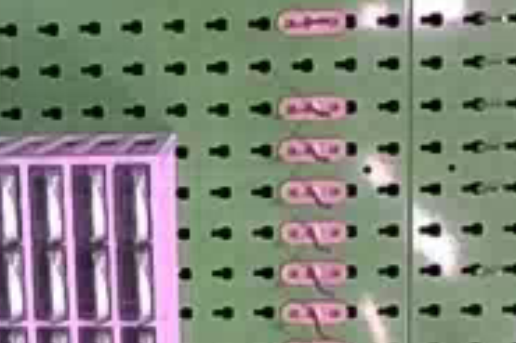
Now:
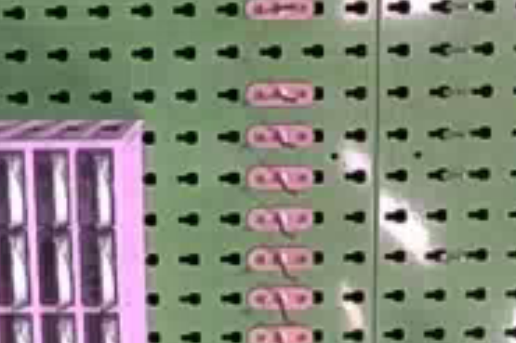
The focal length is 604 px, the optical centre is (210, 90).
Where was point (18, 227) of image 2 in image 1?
[56, 242]
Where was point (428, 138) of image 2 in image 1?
[461, 151]
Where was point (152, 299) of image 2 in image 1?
[185, 313]
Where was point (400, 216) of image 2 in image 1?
[434, 229]
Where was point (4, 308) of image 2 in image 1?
[42, 322]
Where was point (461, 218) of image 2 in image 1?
[497, 232]
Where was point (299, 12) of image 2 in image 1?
[331, 26]
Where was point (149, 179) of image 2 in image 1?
[182, 193]
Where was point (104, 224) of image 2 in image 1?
[141, 239]
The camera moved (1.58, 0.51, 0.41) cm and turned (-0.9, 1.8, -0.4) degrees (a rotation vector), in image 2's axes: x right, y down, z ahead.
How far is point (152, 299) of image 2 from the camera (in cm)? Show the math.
Same point in image 1: (185, 313)
Lens distortion: small
Corrected for the turn = (185, 313) rotated by (0.9, -1.8, 0.4) degrees = (165, 302)
Shift in x = 165 − 152 = 13 px
Pixels from centre = 165 − 210 = -45 px
Depth = (focal length × move right − pixels from centre × move ahead) / shift = (604 × 1.58 − (-45) × 0.41) / 13 = (954.32 − (-18.45)) / 13 = 972.77 / 13 = 74.8 cm
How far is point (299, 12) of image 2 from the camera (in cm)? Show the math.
Same point in image 1: (331, 26)
Lens distortion: small
Corrected for the turn = (331, 26) rotated by (0.9, -1.8, 0.4) degrees = (312, 18)
Shift in x = 312 − 299 = 13 px
Pixels from centre = 312 − 210 = 102 px
Depth = (focal length × move right − pixels from centre × move ahead) / shift = (604 × 1.58 − 102 × 0.41) / 13 = (954.32 − 41.82) / 13 = 912.5 / 13 = 70.2 cm
